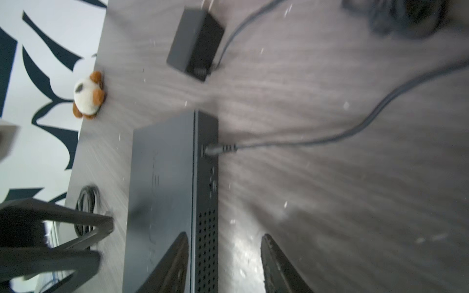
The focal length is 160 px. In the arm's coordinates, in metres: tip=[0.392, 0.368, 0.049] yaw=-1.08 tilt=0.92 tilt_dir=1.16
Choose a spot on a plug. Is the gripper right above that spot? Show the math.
Plug: pixel (218, 149)
Going straight down, the gripper lands at: (247, 231)
Offset right in the image ≈ -0.012 m
Offset up in the image ≈ 0.053 m
Image right, in the arm's axes = (cos(yaw), sin(yaw)) = (cos(-1.08), sin(-1.08)) = (0.471, -0.882)
Image up, in the arm's axes = (-sin(yaw), cos(yaw)) = (0.882, 0.471)
Move = offset right × image right + offset up × image up = -0.012 × (0.471, -0.882) + 0.053 × (0.882, 0.471) = (0.041, 0.036) m
Goal = tip + move = (0.392, 0.368) + (0.041, 0.036) = (0.433, 0.404) m
Distance to move = √(0.041² + 0.036²) = 0.055 m
Lined up (within 0.02 m)? 0.055 ≥ 0.02, so no
